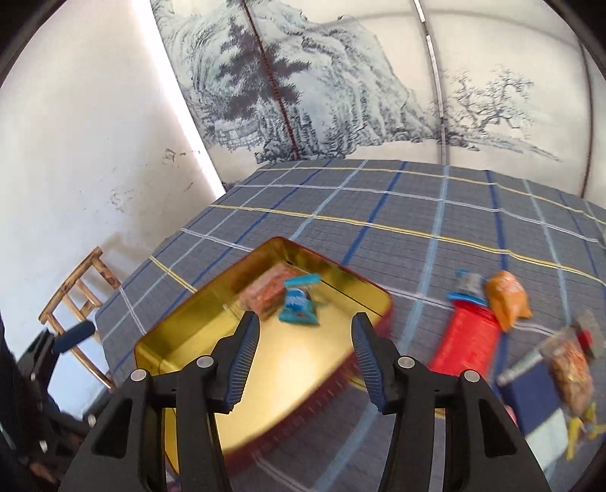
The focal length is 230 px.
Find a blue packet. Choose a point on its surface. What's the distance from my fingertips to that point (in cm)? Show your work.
Where the fingertips would meet: pixel (305, 321), depth ≈ 12.9 cm
Blue packet: pixel (299, 308), depth ≈ 23.7 cm
Ahead = object depth − fingertip depth = 23.7 − 12.9 = 10.8 cm
Right of the fingertips ≈ -0.5 cm
Down from the fingertips ≈ 1.7 cm
Straight-line distance = √(ahead² + right² + down²) = √(10.8² + (-0.5)² + 1.7²) = 10.9 cm
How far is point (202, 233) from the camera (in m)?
0.485
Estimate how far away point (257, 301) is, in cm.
26.4
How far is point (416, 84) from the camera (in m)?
0.442
